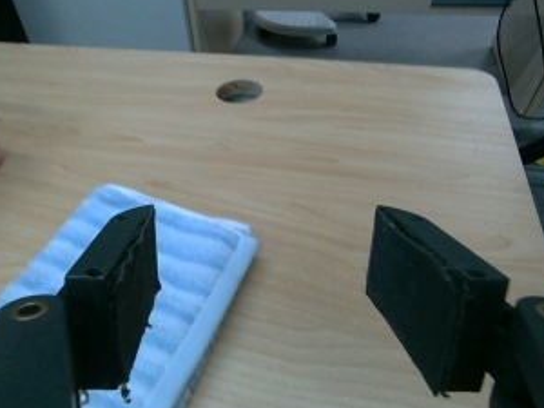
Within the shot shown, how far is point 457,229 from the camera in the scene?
271 mm

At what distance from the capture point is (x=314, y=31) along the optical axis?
1.761 meters

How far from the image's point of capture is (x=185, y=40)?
56.55 inches

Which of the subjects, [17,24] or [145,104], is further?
[17,24]

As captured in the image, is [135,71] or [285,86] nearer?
[285,86]

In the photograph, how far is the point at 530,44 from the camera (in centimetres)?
136.6

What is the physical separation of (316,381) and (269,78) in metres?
0.320

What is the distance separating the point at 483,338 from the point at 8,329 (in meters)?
0.078

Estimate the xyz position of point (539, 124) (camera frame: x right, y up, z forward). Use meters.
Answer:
(0.842, 0.253, 1.349)

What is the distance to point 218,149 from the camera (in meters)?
0.338

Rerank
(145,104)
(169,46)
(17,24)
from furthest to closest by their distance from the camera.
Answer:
(169,46) → (17,24) → (145,104)

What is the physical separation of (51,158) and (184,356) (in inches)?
9.52

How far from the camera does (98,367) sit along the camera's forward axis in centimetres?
6.9

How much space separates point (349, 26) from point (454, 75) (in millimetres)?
1693

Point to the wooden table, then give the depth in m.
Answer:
(352, 145), 0.339 m

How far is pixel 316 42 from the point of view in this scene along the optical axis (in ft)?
6.002

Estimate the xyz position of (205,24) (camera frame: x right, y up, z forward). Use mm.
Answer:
(-255, 681, 1479)

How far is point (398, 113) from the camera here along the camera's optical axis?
1.220 ft
